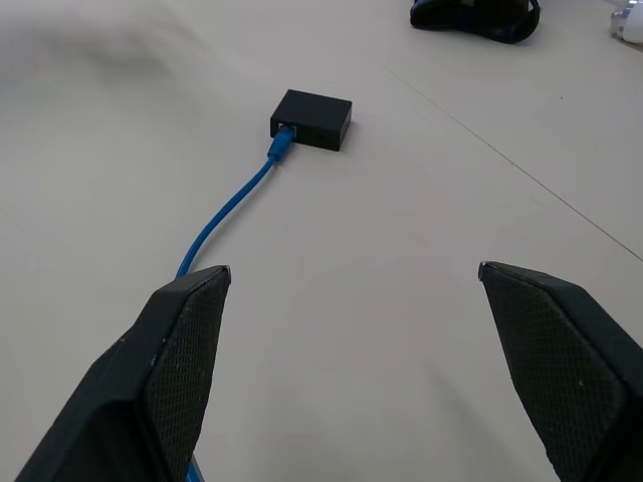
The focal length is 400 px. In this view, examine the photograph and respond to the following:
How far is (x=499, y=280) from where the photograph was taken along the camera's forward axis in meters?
0.092

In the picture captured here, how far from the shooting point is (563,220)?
0.255 m

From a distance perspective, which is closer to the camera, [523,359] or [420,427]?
[523,359]

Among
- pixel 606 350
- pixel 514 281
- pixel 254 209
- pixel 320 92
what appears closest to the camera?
pixel 606 350

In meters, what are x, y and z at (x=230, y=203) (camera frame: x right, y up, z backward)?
(-0.049, 0.021, -0.229)

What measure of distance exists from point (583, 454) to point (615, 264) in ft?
0.714

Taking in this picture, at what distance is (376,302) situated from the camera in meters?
0.197

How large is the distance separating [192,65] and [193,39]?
0.157 ft

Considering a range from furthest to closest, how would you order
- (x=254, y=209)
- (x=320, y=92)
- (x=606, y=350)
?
(x=320, y=92), (x=254, y=209), (x=606, y=350)

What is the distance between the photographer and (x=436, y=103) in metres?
0.335

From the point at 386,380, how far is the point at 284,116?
0.621ft

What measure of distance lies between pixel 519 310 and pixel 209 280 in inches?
2.64

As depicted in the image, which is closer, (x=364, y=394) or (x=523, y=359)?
(x=523, y=359)

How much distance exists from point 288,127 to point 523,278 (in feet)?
0.726

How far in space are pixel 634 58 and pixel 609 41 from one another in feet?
0.125

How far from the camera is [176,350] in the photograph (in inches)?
2.63

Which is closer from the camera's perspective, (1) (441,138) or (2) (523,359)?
(2) (523,359)

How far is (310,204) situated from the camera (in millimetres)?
246

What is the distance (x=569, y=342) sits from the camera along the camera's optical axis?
68 millimetres

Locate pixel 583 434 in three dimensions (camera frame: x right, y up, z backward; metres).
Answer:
(0.044, -0.032, -0.064)

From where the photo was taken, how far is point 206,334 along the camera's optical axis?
82 millimetres

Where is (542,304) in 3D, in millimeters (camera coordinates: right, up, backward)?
(43, -12, -75)

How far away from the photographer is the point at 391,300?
0.198 meters
